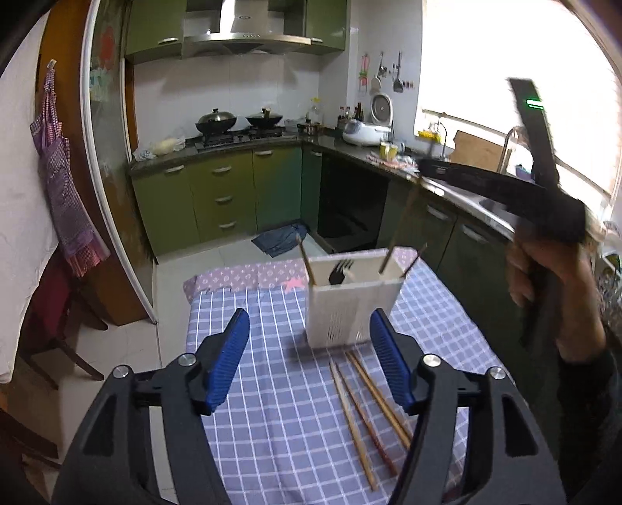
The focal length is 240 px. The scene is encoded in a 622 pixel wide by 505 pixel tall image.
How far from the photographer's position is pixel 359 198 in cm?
135.5

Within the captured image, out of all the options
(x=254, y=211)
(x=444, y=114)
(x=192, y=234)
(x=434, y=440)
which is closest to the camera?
(x=434, y=440)

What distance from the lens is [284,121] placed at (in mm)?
2049

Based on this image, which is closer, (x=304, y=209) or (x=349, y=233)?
(x=349, y=233)

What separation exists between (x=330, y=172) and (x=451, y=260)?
3.181 feet

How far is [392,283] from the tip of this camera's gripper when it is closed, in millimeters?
226

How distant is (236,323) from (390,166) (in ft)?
4.019

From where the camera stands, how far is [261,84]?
175.1cm

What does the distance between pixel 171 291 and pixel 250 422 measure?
1448 mm

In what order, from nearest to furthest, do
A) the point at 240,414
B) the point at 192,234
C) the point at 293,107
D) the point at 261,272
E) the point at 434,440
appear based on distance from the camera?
1. the point at 434,440
2. the point at 240,414
3. the point at 261,272
4. the point at 192,234
5. the point at 293,107

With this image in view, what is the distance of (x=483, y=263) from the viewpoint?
751 millimetres

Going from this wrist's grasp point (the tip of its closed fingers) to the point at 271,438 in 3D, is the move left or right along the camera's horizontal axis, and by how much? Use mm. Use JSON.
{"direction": "left", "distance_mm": 54}

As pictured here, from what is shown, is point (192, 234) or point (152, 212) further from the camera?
point (192, 234)

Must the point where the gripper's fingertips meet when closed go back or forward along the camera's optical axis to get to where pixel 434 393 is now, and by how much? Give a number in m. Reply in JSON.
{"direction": "back", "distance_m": 0.071}

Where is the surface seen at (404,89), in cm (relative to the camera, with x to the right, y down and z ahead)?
(69.3, -120.2, 133.8)

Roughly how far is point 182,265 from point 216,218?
46.5cm

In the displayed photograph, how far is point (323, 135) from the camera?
1.879 m

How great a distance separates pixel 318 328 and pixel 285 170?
1.634m

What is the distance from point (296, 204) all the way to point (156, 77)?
1.738m

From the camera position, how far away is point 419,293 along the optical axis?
52.1 centimetres

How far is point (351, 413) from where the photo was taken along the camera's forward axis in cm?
30.5

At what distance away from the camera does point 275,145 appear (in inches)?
63.96

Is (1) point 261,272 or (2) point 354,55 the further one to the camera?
(2) point 354,55

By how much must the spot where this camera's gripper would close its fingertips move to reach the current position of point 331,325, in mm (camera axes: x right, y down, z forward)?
(35, 77, 233)

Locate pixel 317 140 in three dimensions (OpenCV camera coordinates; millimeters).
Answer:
(63, -856, 1661)

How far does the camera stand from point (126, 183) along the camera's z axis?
3.905ft

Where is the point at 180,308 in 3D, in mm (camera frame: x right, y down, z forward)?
(-819, 348, 1345)
